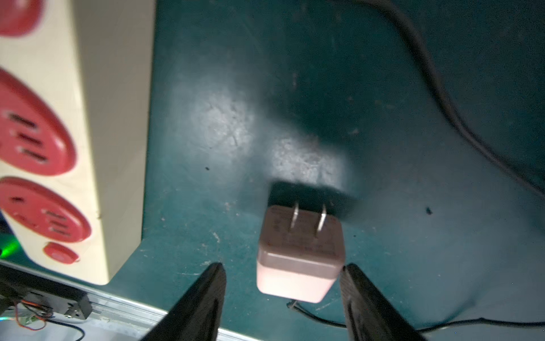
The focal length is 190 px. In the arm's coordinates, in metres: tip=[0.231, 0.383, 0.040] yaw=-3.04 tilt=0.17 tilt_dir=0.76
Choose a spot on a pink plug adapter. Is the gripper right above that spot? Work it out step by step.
Pink plug adapter: at (299, 253)
Spot straight below the gripper: (280, 275)
Gap right in the image ≈ 0.008 m
Gap up in the image ≈ 0.016 m
Image right, in the arm's axes = (cos(yaw), sin(yaw)) = (cos(-3.04), sin(-3.04)) = (-0.995, -0.101)
Image up, in the arm's axes = (-sin(yaw), cos(yaw)) = (0.101, -0.995)
Move = gap right × image right + gap up × image up = 0.008 × (-0.995, -0.101) + 0.016 × (0.101, -0.995) = (-0.006, -0.017) m
New position = tip + move = (0.231, 0.383) + (-0.006, -0.017) = (0.225, 0.366) m
Distance to move = √((-0.006)² + (-0.017)²) = 0.018 m
Lined up (within 0.02 m)? 0.018 < 0.02, so yes
